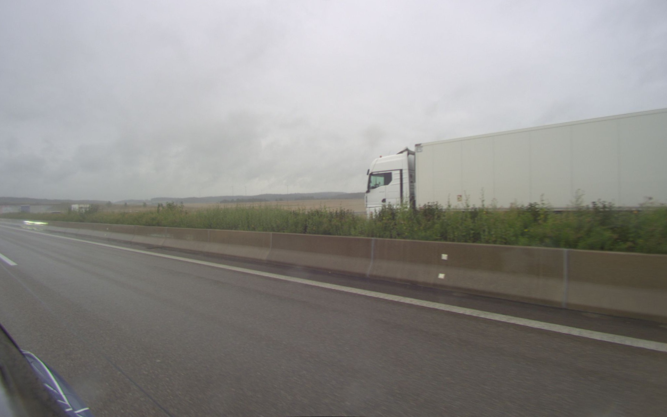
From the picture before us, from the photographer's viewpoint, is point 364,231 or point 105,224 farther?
point 105,224

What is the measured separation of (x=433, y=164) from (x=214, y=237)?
9300 millimetres

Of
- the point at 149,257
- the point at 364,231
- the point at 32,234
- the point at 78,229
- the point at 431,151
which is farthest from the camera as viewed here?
the point at 32,234

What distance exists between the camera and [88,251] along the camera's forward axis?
14.7m

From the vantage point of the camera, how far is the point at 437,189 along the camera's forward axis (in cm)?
1457

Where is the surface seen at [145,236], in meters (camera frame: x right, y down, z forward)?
(-8.38, 1.28, 15.90)

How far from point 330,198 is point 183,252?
269 inches

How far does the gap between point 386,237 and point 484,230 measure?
6.74ft

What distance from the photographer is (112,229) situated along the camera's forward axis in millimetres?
19285

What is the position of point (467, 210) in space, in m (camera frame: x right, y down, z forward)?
(5.44, 0.11, 13.50)

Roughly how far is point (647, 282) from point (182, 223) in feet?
46.2

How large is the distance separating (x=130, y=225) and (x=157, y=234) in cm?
427

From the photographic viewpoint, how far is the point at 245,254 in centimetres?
1046

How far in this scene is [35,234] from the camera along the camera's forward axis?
94.0ft

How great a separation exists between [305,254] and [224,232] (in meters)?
3.83

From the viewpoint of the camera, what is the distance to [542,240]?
5713mm

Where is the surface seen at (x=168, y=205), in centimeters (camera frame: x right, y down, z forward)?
(-765, -9, 1660)

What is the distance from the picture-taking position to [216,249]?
11659 mm

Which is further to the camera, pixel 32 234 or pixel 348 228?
pixel 32 234

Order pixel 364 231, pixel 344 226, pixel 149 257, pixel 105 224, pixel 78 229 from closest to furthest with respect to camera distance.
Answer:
pixel 364 231 < pixel 344 226 < pixel 149 257 < pixel 105 224 < pixel 78 229

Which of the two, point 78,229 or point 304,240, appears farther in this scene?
point 78,229

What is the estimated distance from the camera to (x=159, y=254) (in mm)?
12518

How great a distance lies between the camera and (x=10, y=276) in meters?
8.54
